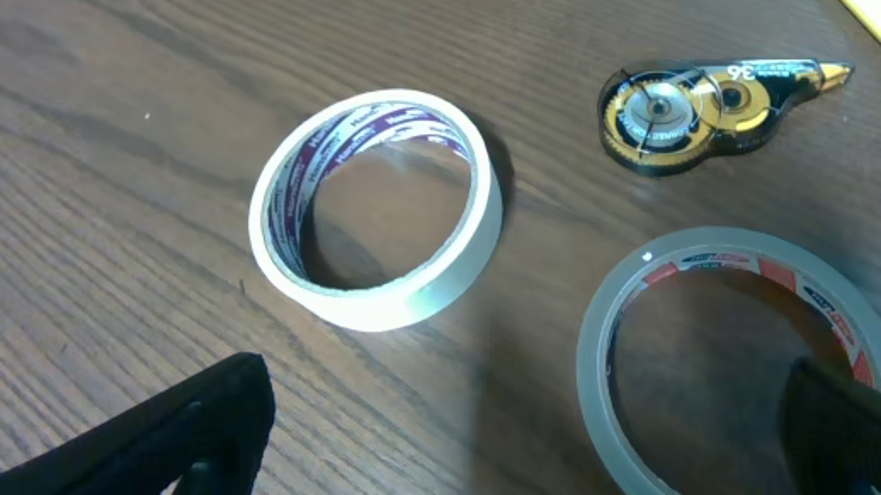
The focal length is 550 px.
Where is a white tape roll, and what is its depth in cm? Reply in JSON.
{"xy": [393, 114], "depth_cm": 22.7}
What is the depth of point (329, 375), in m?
0.191
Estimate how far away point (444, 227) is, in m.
0.214
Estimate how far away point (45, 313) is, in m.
0.220
